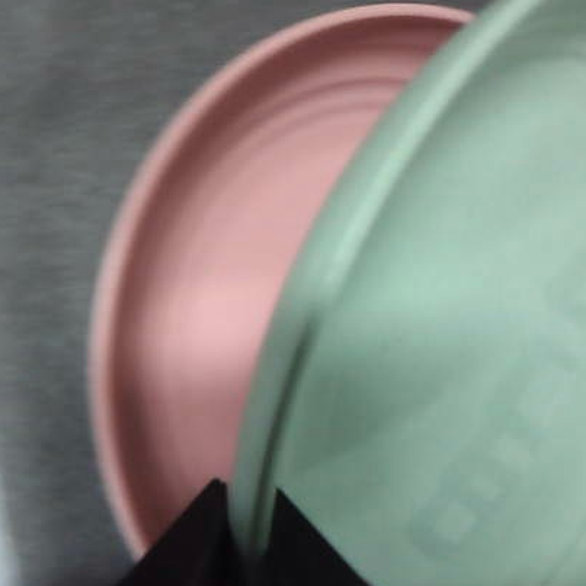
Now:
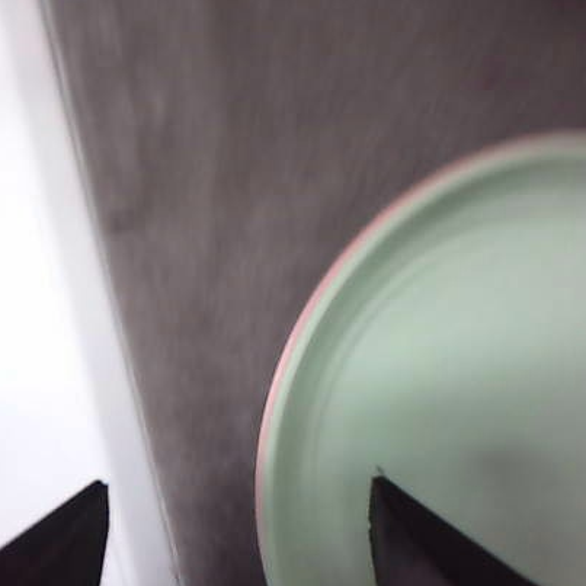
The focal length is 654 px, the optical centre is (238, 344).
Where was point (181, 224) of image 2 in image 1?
[18, 34]
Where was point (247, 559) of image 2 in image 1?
[76, 451]
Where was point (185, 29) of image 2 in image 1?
out of view
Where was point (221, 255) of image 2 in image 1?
[68, 82]
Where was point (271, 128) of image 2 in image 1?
out of view
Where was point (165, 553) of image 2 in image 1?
out of view
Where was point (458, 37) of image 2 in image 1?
out of view
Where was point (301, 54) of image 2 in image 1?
out of view
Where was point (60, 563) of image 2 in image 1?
on the gripper
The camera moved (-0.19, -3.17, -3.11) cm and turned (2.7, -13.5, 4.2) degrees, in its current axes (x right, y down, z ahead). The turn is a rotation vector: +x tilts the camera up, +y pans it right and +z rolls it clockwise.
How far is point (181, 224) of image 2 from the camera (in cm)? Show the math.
In image 1: (18, 34)
Lens distortion: small
Without the rotation = (18, 34) rotated by (-2.7, 13.5, -4.2) degrees = (163, 96)
Disparity in y = 96 - 224 = -128 px
Pixels from centre = 96 - 344 = -248 px
Depth = (focal length × move down - pixels from centre × move ahead) / disparity = (654 × (-3.17) - (-248) × (-3.11)) / (-128) = (-2073.18 - 771.28) / (-128) = -2844.46 / (-128) = 22.2 cm
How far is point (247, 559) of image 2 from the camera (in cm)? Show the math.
In image 1: (76, 451)
Lens distortion: small
Without the rotation = (76, 451) rotated by (-2.7, 13.5, -4.2) degrees = (242, 485)
Disparity in y = 485 - 559 = -74 px
Pixels from centre = 485 - 344 = 141 px
Depth = (focal length × move down - pixels from centre × move ahead) / disparity = (654 × (-3.17) - 141 × (-3.11)) / (-74) = (-2073.18 - (-438.51)) / (-74) = -1634.67 / (-74) = 22.1 cm
